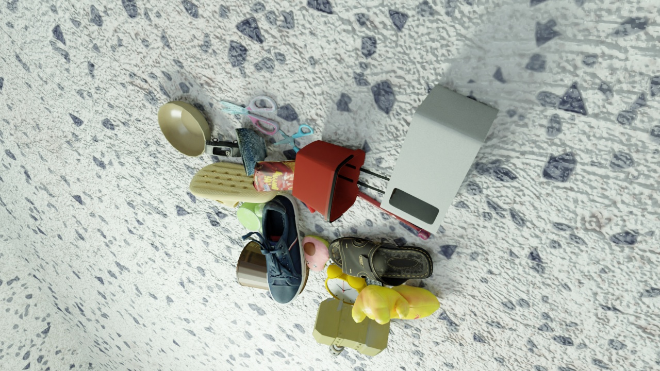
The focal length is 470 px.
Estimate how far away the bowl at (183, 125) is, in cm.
118.9
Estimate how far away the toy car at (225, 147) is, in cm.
116.0
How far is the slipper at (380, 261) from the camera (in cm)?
110.7
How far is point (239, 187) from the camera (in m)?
1.165
